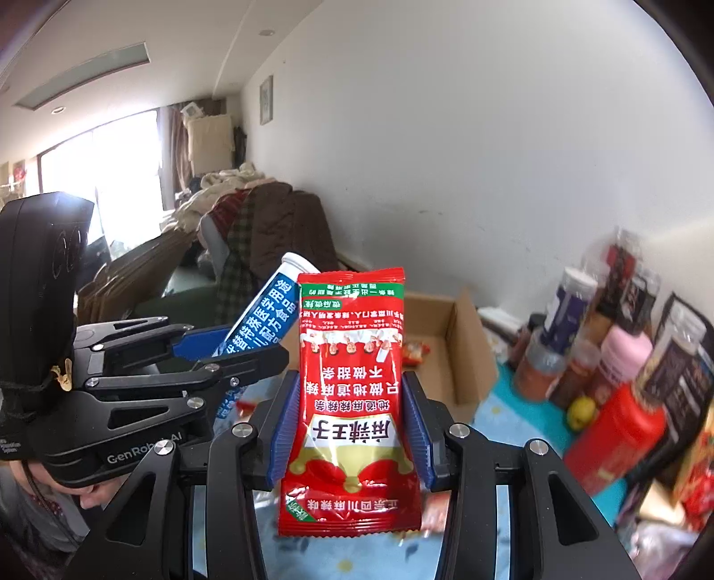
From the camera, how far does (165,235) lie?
1.084 meters

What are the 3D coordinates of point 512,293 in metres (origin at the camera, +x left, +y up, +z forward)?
(-0.377, 0.026, 0.567)

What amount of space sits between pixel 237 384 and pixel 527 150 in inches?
24.97

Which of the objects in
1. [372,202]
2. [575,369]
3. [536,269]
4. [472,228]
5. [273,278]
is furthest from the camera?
[372,202]

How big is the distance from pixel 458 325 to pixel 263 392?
33.1cm

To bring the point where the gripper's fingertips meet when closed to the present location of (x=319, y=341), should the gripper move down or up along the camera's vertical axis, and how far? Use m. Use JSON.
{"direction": "up", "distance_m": 0.020}

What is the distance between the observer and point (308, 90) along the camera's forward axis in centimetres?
107.9

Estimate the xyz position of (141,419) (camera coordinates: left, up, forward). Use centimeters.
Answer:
(8.0, -4.4, 7.5)

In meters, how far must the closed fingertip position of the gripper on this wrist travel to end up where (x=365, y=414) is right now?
0.025

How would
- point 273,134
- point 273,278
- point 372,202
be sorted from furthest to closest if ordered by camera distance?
point 273,134 → point 372,202 → point 273,278

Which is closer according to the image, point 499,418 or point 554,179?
point 499,418

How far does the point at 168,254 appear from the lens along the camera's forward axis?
90.9cm

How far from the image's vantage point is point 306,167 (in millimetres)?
1320

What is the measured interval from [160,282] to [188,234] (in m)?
0.254

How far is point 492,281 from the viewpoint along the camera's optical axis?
61.1 cm

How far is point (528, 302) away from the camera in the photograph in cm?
53.4

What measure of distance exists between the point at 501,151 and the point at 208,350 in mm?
649

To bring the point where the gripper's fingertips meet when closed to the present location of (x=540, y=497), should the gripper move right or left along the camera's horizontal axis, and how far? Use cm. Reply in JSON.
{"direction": "right", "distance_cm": 4.7}

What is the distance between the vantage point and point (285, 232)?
0.885 metres

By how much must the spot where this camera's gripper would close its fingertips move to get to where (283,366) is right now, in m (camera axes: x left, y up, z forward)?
(0.040, 0.001, 0.021)

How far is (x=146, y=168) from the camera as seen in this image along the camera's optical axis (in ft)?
7.946

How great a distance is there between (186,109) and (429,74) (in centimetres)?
297.1

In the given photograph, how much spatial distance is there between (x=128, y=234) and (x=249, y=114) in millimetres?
2262

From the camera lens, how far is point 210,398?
10.2 centimetres

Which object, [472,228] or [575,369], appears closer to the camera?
[575,369]

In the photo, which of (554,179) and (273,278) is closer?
(273,278)

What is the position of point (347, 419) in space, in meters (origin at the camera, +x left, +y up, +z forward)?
(0.002, -0.047, 0.106)
